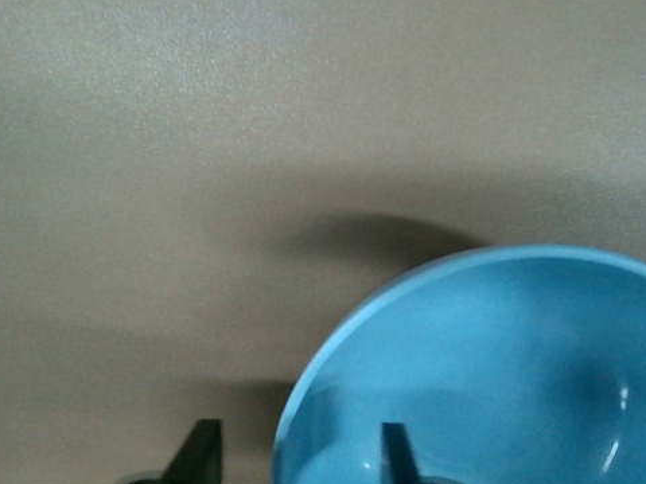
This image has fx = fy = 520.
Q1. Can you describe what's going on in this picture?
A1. A shiny blue bowl, partly cut off by the frame, sits on a plain greyish-beige surface and casts soft shadows. Two dark gripper fingers reach in from the bottom edge, one of them over the bowl. The rest of the surface in view is bare.

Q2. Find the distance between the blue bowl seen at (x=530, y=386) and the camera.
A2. About 18.2 cm.

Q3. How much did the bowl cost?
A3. Can't tell from the photo.

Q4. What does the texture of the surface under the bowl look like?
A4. Fine and grainy, with a slight sheen.

